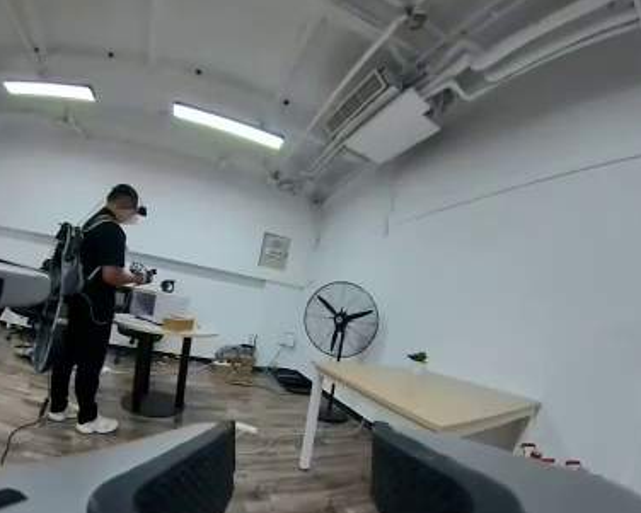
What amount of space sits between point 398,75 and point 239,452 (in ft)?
10.337

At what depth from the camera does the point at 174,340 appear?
3.246 metres

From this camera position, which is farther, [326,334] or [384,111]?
[326,334]

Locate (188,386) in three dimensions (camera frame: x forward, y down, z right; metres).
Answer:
(2.339, 1.364, -1.429)

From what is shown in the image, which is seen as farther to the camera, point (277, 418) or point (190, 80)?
point (190, 80)

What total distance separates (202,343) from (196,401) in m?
1.457

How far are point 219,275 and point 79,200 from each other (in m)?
2.346

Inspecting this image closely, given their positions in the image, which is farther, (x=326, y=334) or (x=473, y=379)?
(x=326, y=334)

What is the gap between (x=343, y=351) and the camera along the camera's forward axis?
247.1 cm

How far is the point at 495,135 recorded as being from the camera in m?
1.805

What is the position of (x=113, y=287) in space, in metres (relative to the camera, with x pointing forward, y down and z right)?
(1.289, 0.145, -1.253)

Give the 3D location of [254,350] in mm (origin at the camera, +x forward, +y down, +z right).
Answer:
(3572, 1382, -977)

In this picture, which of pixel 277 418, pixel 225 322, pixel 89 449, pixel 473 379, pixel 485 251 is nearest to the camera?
pixel 89 449

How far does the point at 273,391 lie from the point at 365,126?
3.054 m

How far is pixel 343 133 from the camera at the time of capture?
2592mm

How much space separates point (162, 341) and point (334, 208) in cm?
323.3

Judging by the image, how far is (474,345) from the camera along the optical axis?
155.1 cm

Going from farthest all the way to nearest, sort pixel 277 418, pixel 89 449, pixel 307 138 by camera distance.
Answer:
pixel 307 138
pixel 277 418
pixel 89 449

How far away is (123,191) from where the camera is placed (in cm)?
142.0

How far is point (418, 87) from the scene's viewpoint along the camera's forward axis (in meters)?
1.894

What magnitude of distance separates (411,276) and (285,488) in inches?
75.53

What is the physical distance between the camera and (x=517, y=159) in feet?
5.247

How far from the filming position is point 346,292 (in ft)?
8.255
